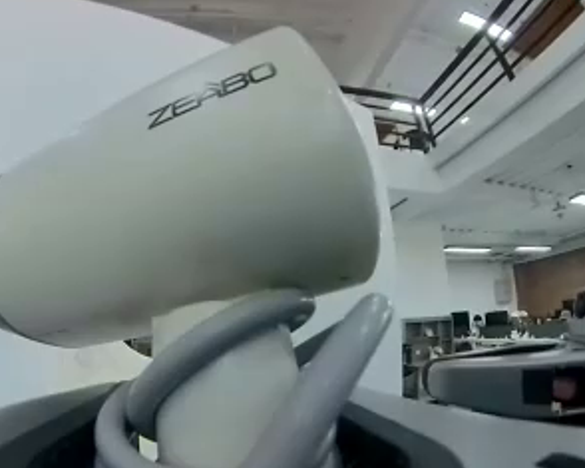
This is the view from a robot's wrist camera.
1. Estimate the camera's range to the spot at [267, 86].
84 millimetres
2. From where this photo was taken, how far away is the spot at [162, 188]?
80 millimetres
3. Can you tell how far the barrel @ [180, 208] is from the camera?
81 millimetres
